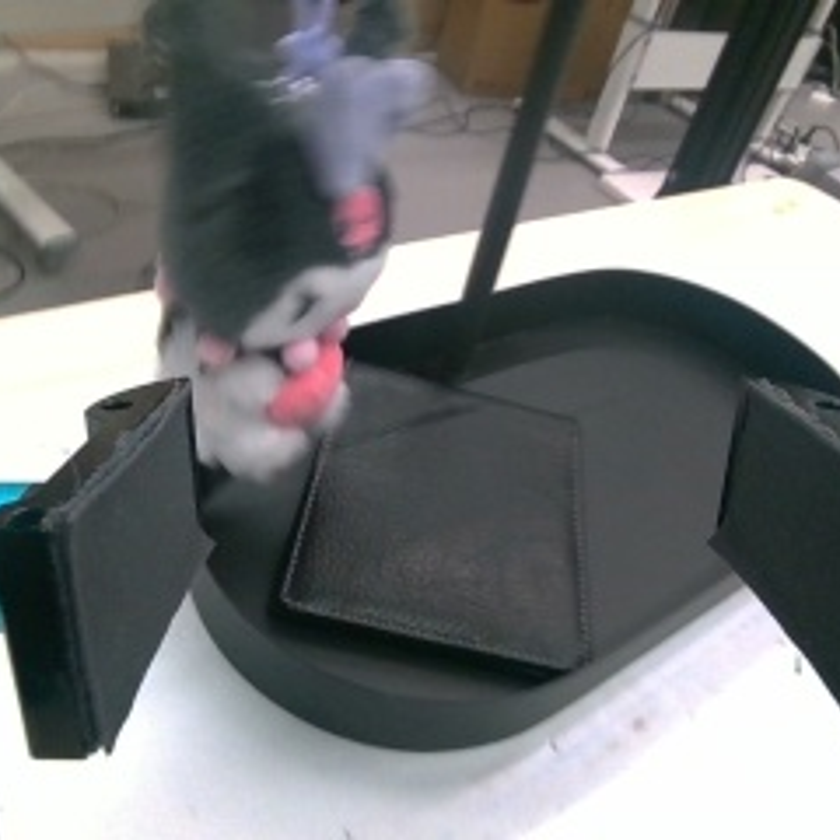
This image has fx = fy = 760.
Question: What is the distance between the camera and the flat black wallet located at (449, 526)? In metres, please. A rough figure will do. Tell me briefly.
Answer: The flat black wallet located at (449, 526) has a depth from the camera of 0.25 metres.

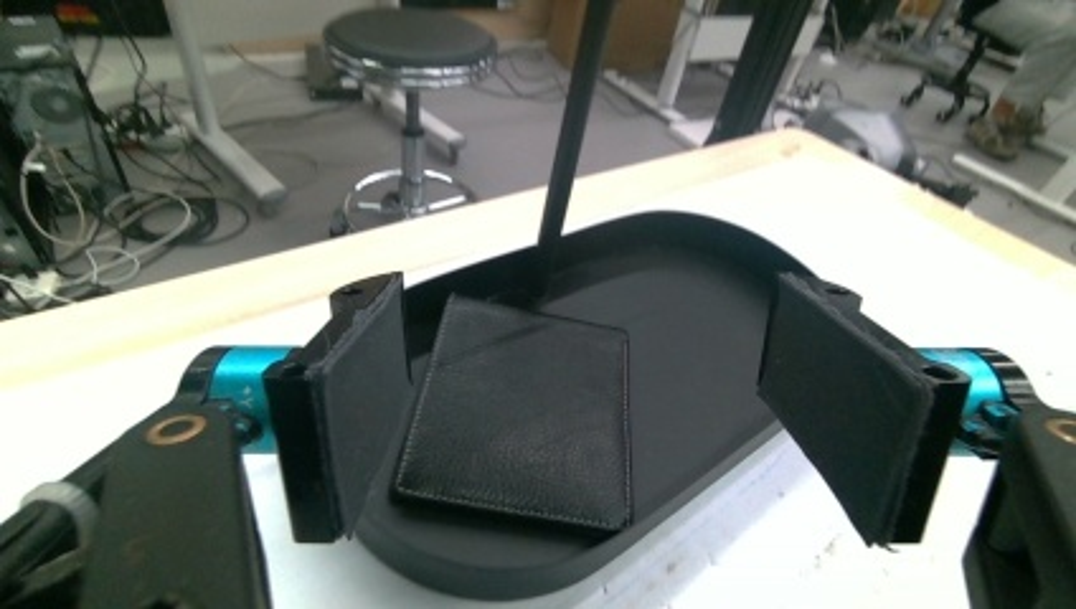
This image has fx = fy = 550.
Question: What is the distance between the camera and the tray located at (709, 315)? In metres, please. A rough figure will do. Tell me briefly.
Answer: The tray located at (709, 315) has a depth from the camera of 0.34 metres.

